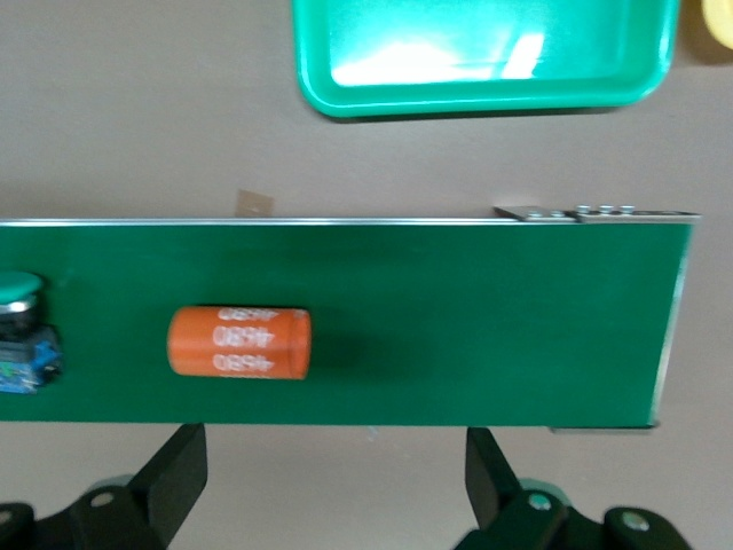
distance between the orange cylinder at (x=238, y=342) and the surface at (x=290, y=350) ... 3 cm
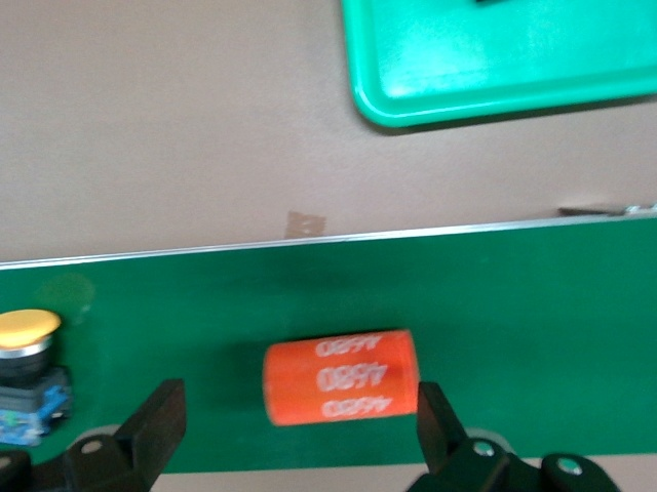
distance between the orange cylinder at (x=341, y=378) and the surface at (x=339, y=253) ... 7 cm
